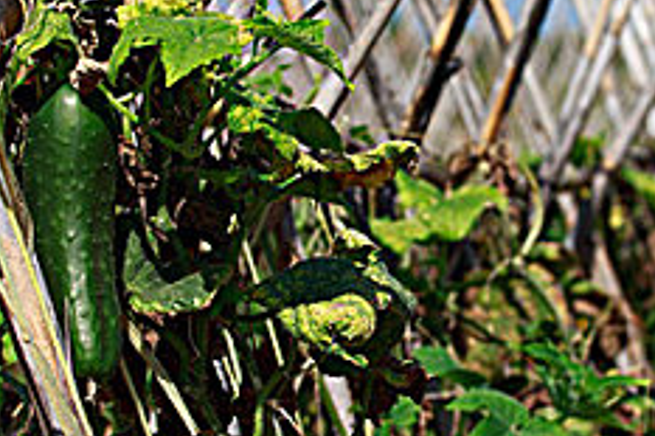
- If I'm looking through this camera, how far away is the cucumber seen at <77, 223>? Round it. Say it as you would aloud.
- Forty-six inches.
- If I'm looking through this camera, how far away is pixel <57, 74>? Round it. Say it as you would aloud.
- Forty-seven inches.
- If I'm looking through this camera, how far away is pixel <37, 54>? Round it. Say it as you would aloud.
- Forty-seven inches.
- If I'm looking through this camera, how far away is pixel <248, 175>? Round it. Say it as you would aloud.
- Fifty inches.
- If I'm looking through this camera, how far away is pixel <144, 192>? Round it. Say it as you would aloud.
- Fifty inches.
- How distant is pixel <57, 74> from the cucumber seen at <77, 223>? Round it. Say it as you would aloud.
- Four inches.
- What is the direct line distance between pixel <248, 175> and pixel <37, 54>? Round it. Say it as you would aloud.
- Six inches.
